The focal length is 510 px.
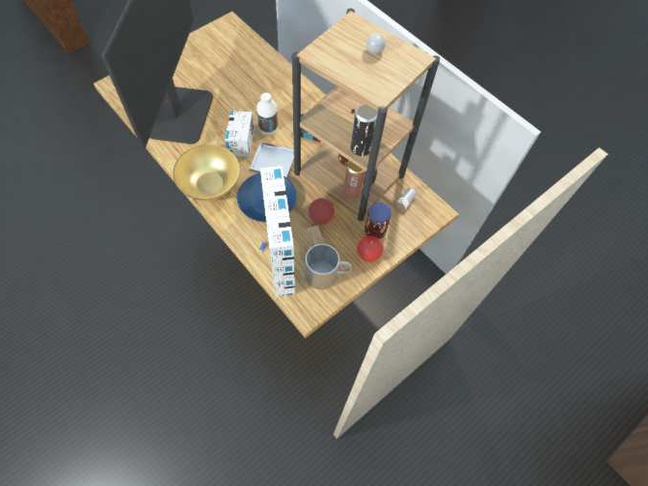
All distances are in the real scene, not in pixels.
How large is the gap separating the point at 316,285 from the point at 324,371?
738 mm

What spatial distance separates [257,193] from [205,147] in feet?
0.679

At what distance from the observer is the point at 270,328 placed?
80.32 inches

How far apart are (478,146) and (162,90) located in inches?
37.33

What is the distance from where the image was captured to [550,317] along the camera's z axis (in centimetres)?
211.3

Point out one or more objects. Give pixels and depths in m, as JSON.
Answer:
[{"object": "block", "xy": [314, 235], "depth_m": 1.398}, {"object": "tray", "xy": [272, 158], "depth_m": 1.550}, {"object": "box", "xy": [239, 133], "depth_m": 1.494}]

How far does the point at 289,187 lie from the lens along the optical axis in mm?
1484

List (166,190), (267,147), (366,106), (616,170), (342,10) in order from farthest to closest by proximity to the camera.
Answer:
(616,170), (166,190), (342,10), (267,147), (366,106)

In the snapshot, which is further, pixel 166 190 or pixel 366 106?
pixel 166 190

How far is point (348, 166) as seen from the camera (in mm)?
1367

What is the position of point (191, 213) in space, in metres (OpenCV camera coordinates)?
(-0.599, -0.133, 2.274)

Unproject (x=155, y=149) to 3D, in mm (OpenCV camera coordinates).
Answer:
(-521, -288, 1553)

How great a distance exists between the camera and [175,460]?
179.6 centimetres

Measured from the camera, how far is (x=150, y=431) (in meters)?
1.837

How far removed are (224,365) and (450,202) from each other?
3.447 feet

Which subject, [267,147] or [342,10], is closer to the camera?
[267,147]

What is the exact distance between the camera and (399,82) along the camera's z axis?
3.639 feet

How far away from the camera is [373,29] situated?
3.887 feet
